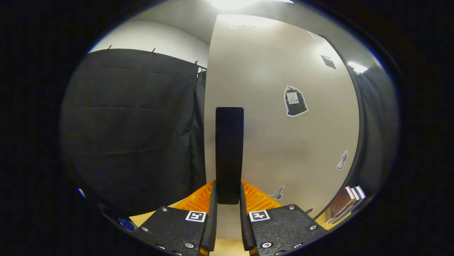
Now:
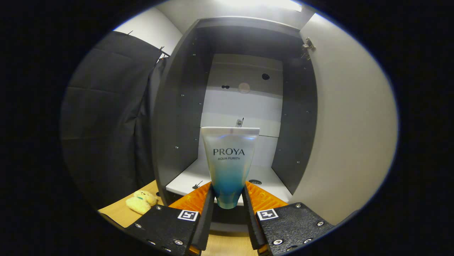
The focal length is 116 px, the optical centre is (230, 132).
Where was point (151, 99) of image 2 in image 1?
[201, 112]
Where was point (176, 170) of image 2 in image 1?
hidden
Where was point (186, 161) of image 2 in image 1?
hidden
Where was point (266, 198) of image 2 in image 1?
on the gripper
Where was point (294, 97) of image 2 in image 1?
hidden
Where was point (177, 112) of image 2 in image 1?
hidden
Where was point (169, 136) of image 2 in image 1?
hidden
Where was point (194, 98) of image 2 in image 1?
hidden
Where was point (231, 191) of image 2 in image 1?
moved
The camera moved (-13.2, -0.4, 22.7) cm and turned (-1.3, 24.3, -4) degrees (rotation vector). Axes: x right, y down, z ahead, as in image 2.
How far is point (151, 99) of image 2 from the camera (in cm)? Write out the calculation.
In image 1: (201, 112)
Lens distortion: too large to triangulate
Depth ≈ 74.4 cm
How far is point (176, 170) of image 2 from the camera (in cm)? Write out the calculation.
In image 1: hidden, so can't triangulate
Depth ≈ 29.9 cm
